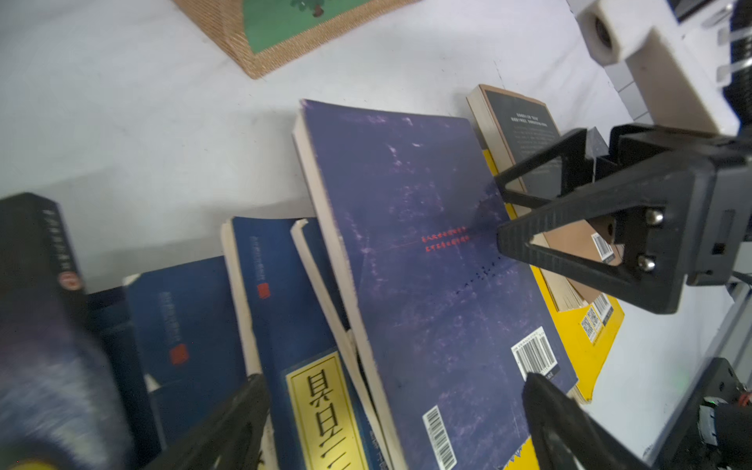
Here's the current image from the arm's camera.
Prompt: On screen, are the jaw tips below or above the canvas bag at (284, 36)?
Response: below

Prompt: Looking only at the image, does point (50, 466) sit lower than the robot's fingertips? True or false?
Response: true

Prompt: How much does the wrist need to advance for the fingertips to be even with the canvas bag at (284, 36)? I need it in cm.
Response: 19

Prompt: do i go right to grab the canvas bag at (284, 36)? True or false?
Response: false

